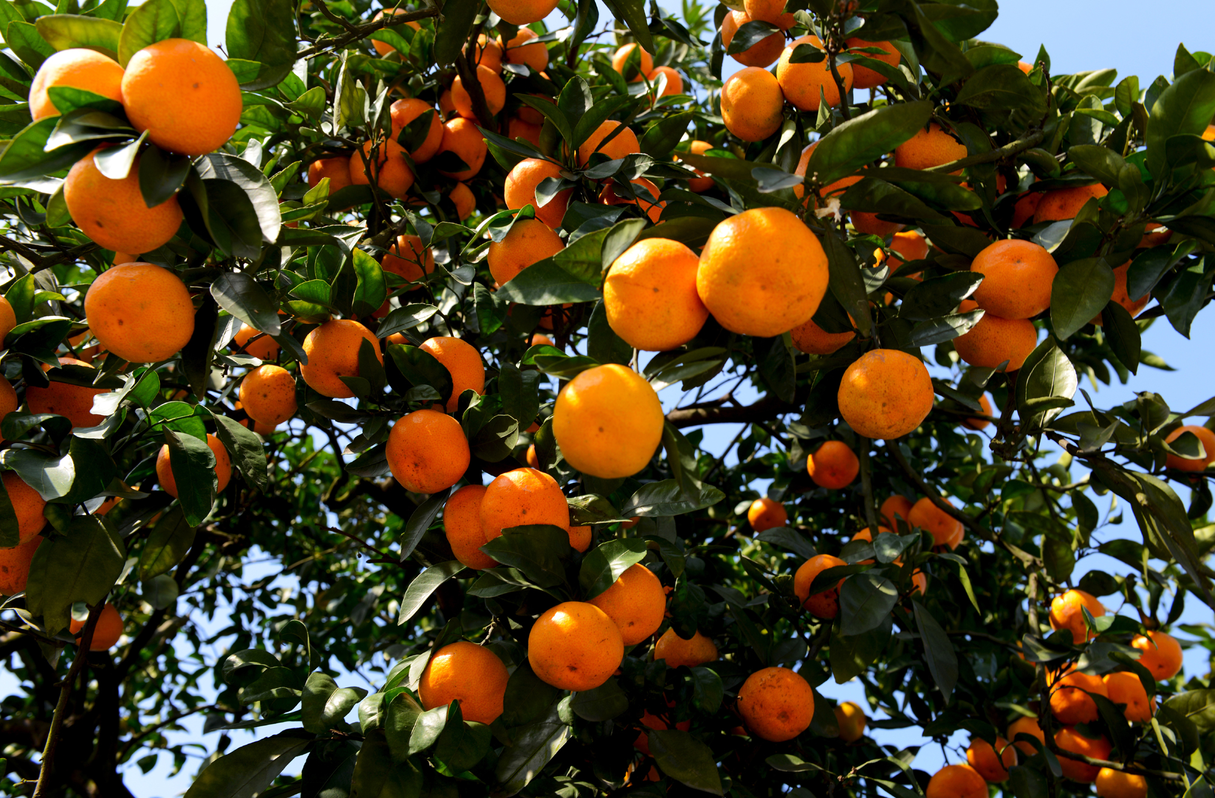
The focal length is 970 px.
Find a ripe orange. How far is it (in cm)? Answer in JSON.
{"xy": [607, 421], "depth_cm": 56.1}
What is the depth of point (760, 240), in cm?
55.7
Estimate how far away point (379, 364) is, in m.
0.787
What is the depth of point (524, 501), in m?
0.723
